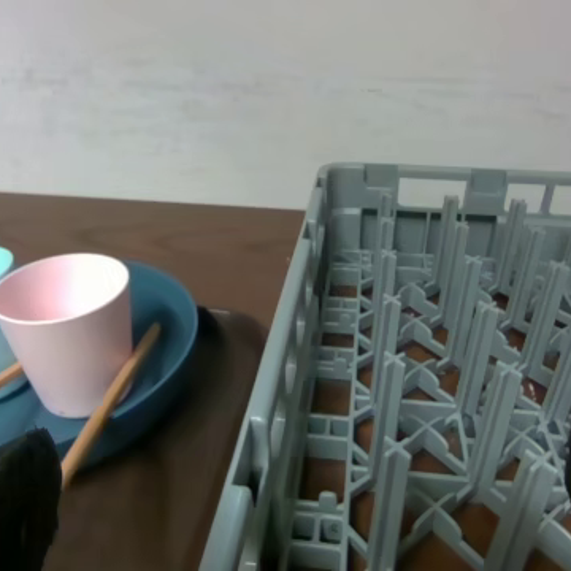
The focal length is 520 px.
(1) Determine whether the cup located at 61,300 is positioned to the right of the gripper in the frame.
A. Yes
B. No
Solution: B. No
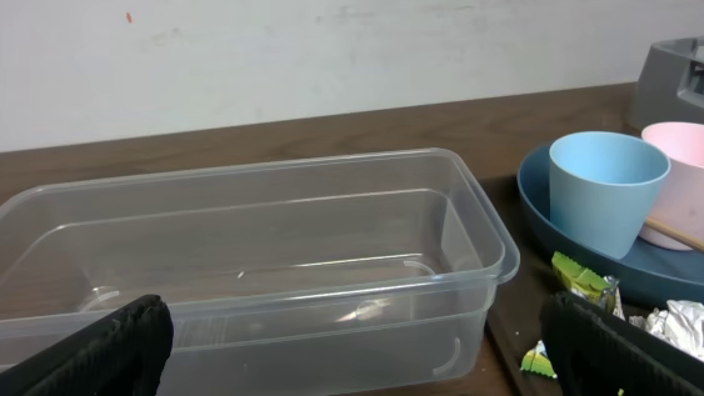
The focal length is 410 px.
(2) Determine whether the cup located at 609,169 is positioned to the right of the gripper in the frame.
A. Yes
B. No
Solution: A. Yes
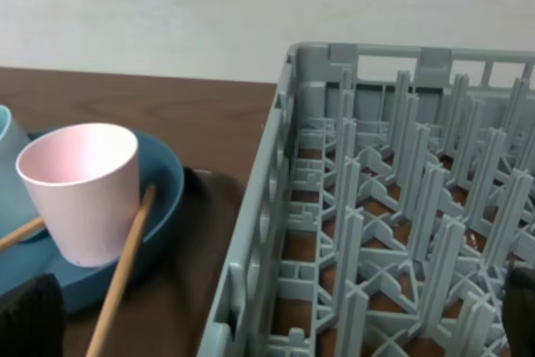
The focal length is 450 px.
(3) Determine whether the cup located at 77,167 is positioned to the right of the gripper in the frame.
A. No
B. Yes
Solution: A. No
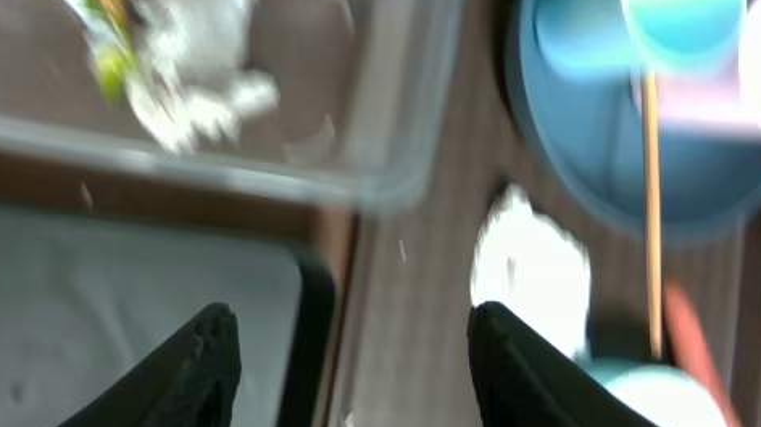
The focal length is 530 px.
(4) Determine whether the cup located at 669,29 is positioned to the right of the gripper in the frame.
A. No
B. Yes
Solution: B. Yes
